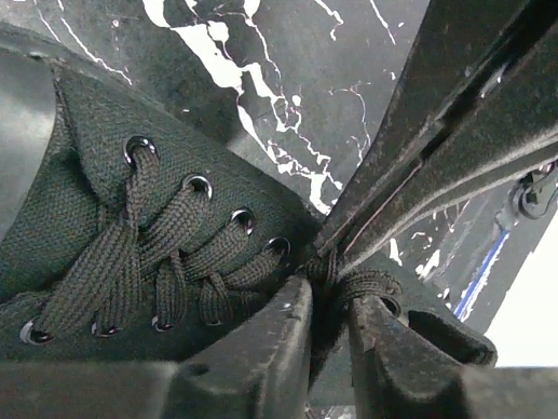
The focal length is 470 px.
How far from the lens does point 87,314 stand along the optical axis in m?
0.11

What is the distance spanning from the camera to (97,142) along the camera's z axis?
10.7 cm

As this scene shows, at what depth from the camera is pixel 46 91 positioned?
10.4cm

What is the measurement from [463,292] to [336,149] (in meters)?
0.18

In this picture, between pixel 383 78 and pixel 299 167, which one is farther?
pixel 383 78

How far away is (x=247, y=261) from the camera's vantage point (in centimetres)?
13.4

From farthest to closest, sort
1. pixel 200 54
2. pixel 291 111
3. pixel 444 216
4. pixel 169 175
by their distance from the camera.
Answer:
1. pixel 444 216
2. pixel 291 111
3. pixel 200 54
4. pixel 169 175

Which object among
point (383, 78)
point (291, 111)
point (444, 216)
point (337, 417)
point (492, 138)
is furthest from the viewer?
point (444, 216)

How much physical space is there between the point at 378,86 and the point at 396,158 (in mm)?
137

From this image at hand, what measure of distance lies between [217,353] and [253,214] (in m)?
0.05

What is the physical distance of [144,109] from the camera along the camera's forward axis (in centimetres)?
12.1

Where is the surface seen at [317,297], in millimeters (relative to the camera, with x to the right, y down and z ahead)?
(12, 26, 135)

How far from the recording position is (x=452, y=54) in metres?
0.09

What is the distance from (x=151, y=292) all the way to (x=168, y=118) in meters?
0.04

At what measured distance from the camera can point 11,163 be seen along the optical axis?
0.325 feet

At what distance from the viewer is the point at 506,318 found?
0.39m

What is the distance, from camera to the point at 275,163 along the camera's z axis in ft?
0.65

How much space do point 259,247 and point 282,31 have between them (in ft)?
0.32

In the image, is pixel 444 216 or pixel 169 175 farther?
pixel 444 216

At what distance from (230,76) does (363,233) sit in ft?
0.29

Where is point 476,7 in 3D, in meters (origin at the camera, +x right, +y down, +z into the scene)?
(0.036, -0.037, 0.082)

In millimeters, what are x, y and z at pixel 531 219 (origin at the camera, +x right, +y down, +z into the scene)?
(223, 9, 388)

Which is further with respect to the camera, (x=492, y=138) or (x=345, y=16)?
(x=345, y=16)
